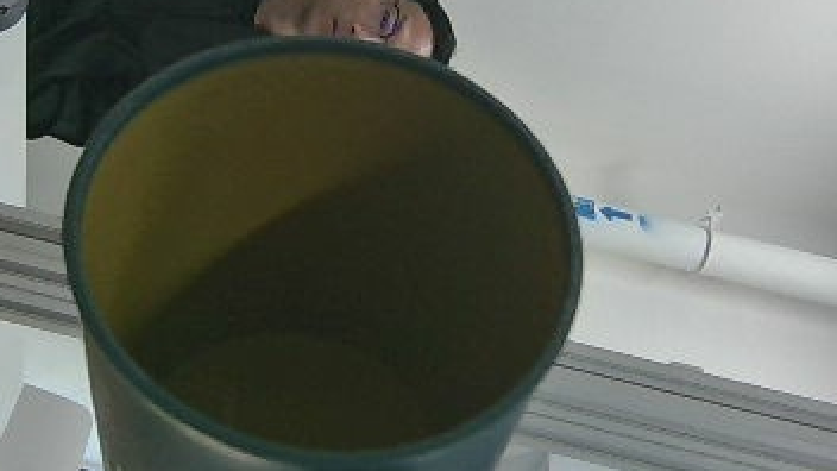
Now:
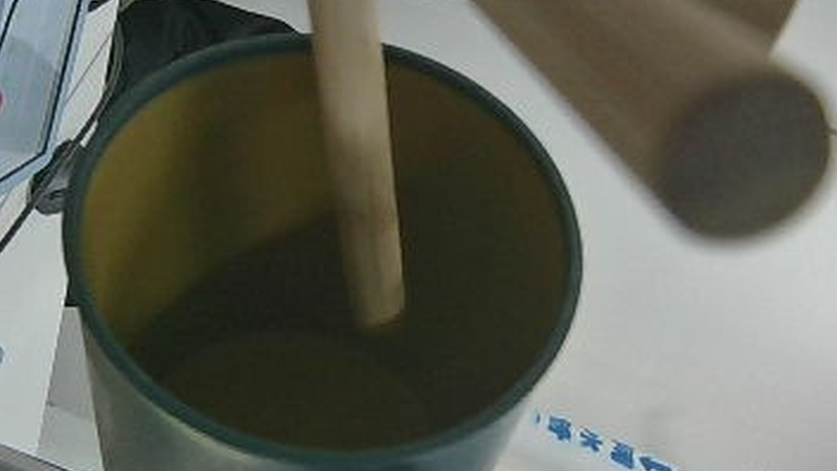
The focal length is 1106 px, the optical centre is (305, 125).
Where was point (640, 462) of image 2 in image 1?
[602, 213]
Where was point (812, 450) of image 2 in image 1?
[761, 181]
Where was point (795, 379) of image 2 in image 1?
[740, 116]
